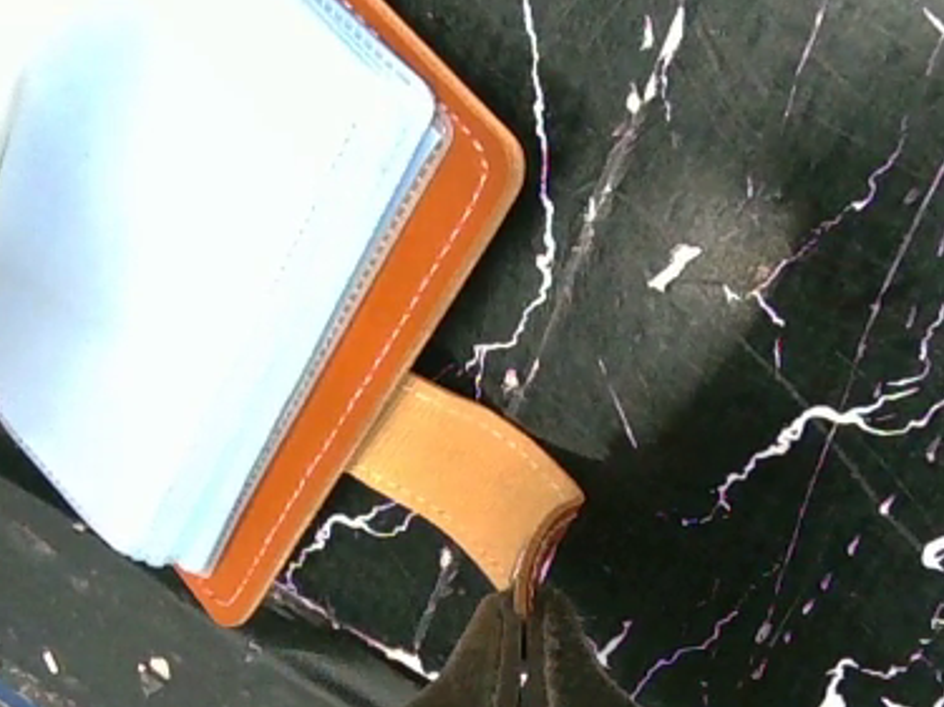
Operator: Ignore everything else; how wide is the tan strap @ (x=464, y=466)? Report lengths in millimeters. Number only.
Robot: 22
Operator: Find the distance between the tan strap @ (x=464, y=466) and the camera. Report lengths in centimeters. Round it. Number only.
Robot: 16
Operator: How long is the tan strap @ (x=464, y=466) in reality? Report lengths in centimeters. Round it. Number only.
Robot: 3
